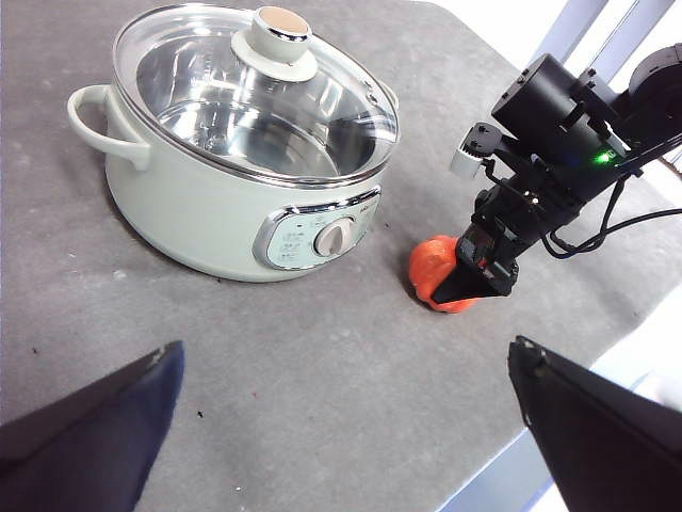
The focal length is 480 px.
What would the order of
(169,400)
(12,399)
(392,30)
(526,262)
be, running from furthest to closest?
(392,30) → (526,262) → (12,399) → (169,400)

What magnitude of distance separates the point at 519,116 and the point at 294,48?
0.592 feet

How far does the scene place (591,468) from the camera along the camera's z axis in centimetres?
9.8

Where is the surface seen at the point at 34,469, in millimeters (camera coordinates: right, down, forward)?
(-50, 34, 77)

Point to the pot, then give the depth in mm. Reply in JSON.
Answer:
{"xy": [180, 202], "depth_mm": 364}

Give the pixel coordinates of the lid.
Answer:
(212, 101)

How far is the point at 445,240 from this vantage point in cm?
49.9

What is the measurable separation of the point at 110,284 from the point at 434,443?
0.299m

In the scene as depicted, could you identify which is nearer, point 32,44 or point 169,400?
point 169,400

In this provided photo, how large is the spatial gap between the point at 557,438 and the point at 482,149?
33.2 cm

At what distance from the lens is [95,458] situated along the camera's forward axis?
0.092 meters

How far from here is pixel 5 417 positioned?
0.313 m

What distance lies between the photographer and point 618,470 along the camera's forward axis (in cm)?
9.0

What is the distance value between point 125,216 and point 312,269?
166mm

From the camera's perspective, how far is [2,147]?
448mm

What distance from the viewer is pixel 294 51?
0.371 meters

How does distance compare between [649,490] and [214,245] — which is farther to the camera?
[214,245]

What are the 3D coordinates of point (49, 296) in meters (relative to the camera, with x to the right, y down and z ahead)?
(-0.230, 0.030, 0.374)

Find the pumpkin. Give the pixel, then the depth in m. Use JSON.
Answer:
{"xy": [433, 269], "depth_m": 0.480}

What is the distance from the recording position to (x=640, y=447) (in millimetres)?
84
